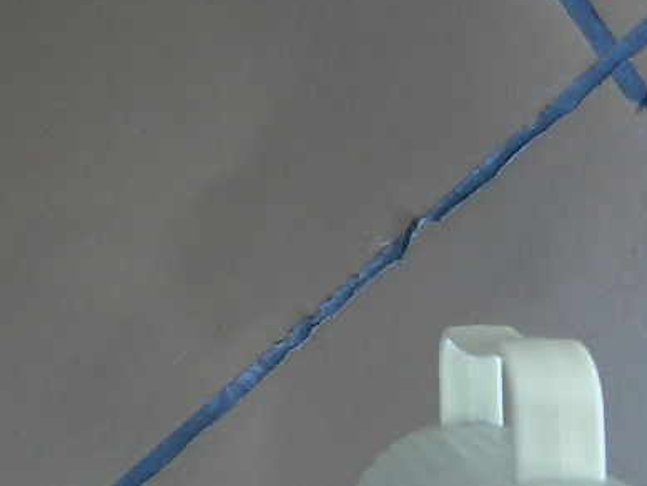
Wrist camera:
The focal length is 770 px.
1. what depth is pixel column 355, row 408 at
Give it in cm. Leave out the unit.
35.9
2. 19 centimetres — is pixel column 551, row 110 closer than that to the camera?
Nope
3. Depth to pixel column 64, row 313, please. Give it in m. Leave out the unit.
0.325
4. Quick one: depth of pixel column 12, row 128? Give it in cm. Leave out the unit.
30.4
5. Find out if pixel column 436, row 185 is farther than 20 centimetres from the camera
Yep
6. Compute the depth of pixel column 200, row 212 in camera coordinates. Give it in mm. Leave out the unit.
324
